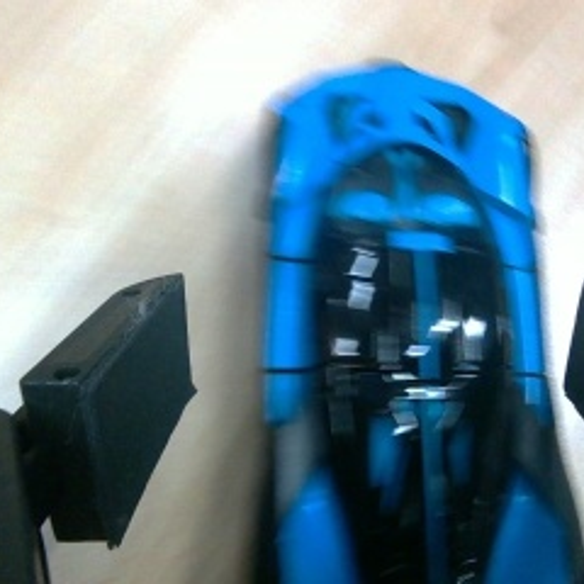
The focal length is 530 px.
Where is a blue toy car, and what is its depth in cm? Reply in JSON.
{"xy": [422, 492], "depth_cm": 8.6}
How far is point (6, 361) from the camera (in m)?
0.129
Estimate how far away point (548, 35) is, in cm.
17.5
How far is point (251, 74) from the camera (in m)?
0.160
